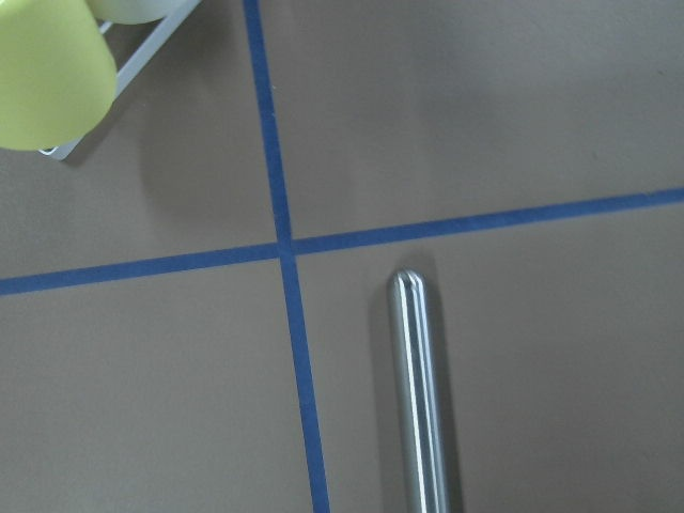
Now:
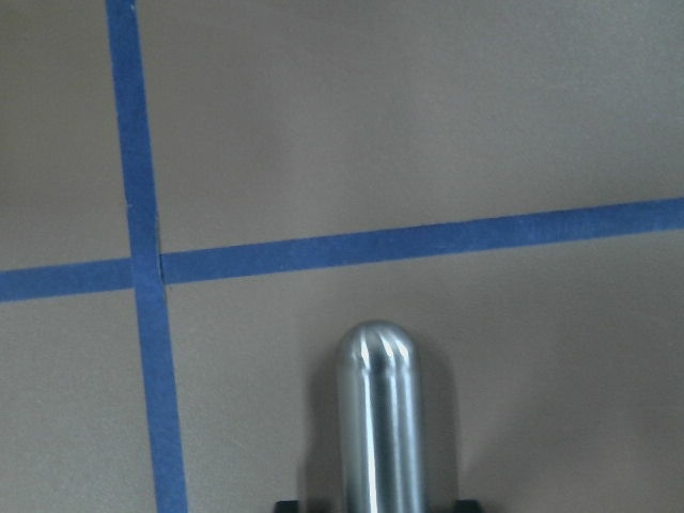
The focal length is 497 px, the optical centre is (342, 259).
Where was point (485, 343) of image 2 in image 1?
[455, 279]
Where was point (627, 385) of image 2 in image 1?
[524, 297]
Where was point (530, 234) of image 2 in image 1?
[475, 225]
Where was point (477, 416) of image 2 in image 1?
[452, 315]
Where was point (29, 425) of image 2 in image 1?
[225, 331]
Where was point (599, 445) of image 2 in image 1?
[511, 327]
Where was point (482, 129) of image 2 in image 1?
[450, 175]
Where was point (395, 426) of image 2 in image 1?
[415, 317]
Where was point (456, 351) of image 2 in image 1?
[441, 283]
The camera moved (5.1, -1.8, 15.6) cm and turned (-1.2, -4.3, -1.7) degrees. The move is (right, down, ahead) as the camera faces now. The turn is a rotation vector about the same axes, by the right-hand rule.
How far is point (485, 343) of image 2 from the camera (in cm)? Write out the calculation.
Match in image 1: (455, 279)
Lens distortion: small
With the camera's turn undone = (455, 279) rotated by (1.2, 4.3, 1.7) degrees = (494, 273)
Shift in y = 273 - 343 = -70 px
Pixels from centre = 273 - 259 = 14 px
Depth = (focal length × move down - pixels from centre × move ahead) / shift = (497 × (-1.8) - 14 × 15.6) / (-70) = (-894.6 - 218.4) / (-70) = -1113 / (-70) = 15.9 cm
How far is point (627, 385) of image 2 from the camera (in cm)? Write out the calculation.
Match in image 1: (524, 297)
Lens distortion: small
With the camera's turn undone = (524, 297) rotated by (1.2, 4.3, 1.7) degrees = (566, 294)
Shift in y = 294 - 385 = -91 px
Pixels from centre = 294 - 259 = 35 px
Depth = (focal length × move down - pixels from centre × move ahead) / shift = (497 × (-1.8) - 35 × 15.6) / (-91) = (-894.6 - 546) / (-91) = -1440.6 / (-91) = 15.8 cm
